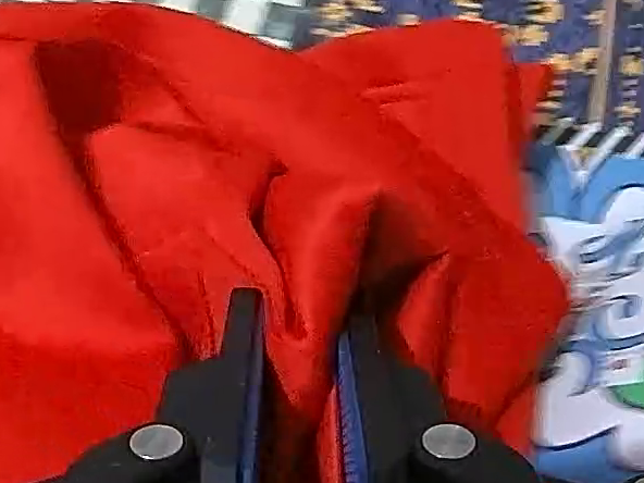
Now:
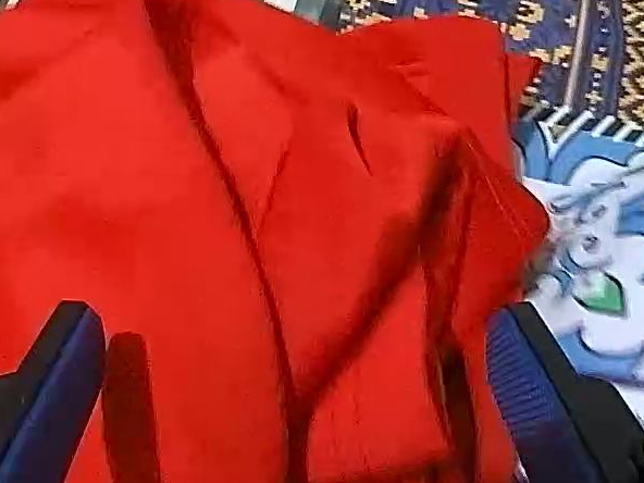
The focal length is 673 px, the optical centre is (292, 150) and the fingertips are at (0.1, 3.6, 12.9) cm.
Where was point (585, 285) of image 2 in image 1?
[619, 369]
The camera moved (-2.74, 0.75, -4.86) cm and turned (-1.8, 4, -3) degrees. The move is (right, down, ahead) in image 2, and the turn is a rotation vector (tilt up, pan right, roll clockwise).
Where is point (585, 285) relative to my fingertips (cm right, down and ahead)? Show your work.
Match in image 1: (619, 369)
Lens distortion: too large to triangulate
Estimated depth ≈ 18.8 cm
Right of the camera ≈ 8.9 cm
Down from the camera ≈ 4.1 cm
From the fingertips = (right, down, depth) − fingertips = (8.9, 4.1, 18.8) − (0.1, 3.6, 12.9) = (8.8, 0.5, 5.9) cm
Between the fingers? no
